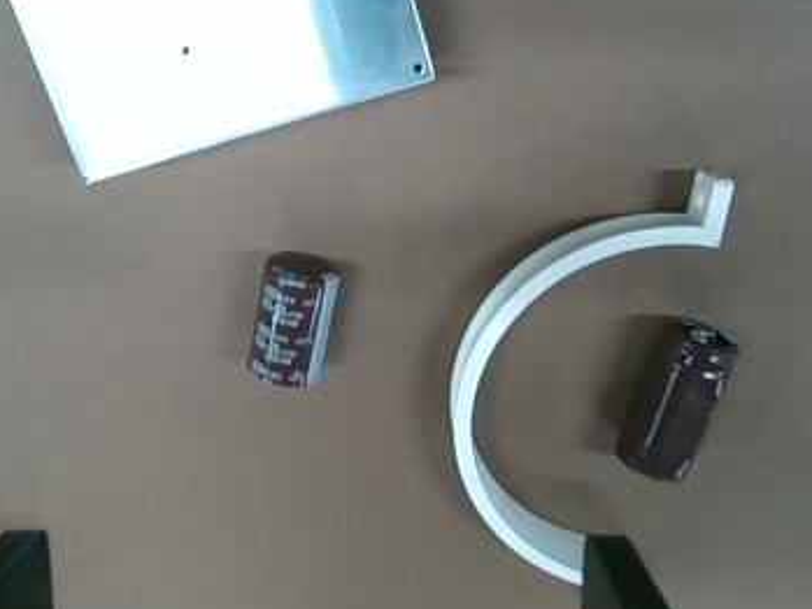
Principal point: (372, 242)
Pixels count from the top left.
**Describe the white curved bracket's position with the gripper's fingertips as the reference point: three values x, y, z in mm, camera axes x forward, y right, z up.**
(224, 89, -69)

